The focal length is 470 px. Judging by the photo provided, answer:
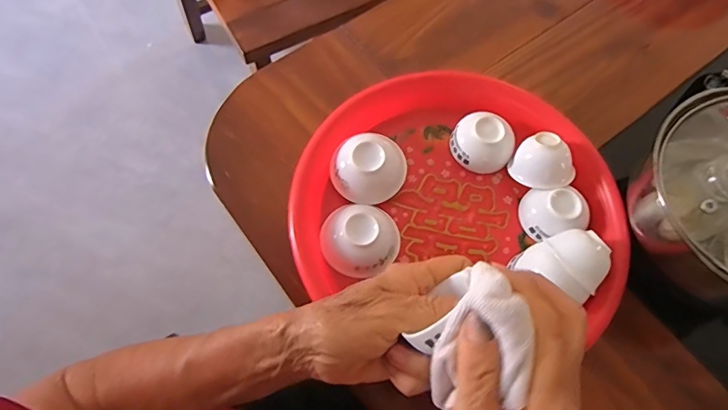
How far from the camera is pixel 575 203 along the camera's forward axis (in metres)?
0.368

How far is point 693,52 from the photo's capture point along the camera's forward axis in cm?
47.4

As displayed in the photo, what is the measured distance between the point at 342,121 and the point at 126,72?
3.843 ft

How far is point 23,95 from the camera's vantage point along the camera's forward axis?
1.272 m

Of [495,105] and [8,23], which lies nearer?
[495,105]

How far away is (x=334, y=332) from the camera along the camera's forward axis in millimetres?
266

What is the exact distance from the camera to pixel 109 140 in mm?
1220

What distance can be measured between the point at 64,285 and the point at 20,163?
1.229 feet

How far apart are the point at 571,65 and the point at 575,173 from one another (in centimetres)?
13.4

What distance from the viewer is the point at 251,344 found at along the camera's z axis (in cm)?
29.3

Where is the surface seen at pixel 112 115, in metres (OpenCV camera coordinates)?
(-0.675, -0.241, 1.257)

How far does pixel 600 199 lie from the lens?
37.7 centimetres

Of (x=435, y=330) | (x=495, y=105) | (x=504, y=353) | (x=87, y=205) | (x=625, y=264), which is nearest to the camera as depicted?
(x=504, y=353)

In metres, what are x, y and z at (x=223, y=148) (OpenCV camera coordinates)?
(-0.121, -0.048, 0.403)

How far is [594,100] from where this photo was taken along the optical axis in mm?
439

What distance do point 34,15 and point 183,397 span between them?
1519 mm

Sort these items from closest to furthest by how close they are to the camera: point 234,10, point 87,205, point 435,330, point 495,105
point 435,330, point 495,105, point 234,10, point 87,205

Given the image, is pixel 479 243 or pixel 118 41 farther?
pixel 118 41

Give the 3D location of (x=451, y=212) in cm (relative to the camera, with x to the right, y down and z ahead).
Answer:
(7.3, 0.6, 38.7)

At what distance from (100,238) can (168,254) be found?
17.0 centimetres

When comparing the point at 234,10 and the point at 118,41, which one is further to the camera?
the point at 118,41

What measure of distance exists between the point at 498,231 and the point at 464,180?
2.04 inches

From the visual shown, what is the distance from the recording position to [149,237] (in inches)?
43.02
